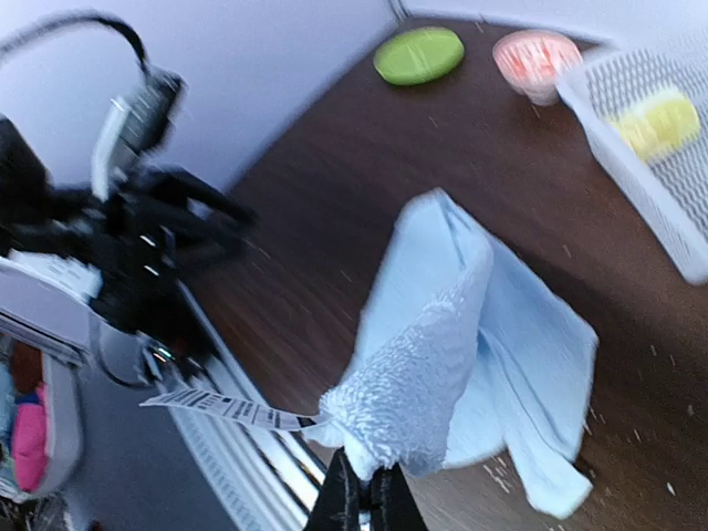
Input: Need to know the nearer one: the spot at <89, 453> or the spot at <219, 505>. Return JSON.
Output: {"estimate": "spot at <219, 505>"}
Input: Let me know the depth of the spot at <394, 256>. Answer in centimeters. Return JSON.
Output: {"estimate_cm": 39.1}
Input: What's the depth to the spot at <85, 257> (centimeters)? Return JSON.
Output: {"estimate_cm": 20.7}
Input: What's the z-distance of the spot at <300, 495> from the camera (centimeters)? Return JSON.
Output: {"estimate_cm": 31.7}
Input: Depth reading at the spot at <268, 225> (centimeters)? Return JSON.
Output: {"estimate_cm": 50.3}
Input: Work out how far the spot at <655, 145> is from the camera's viewpoint. Answer in centimeters. Return JSON.
Output: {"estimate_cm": 29.1}
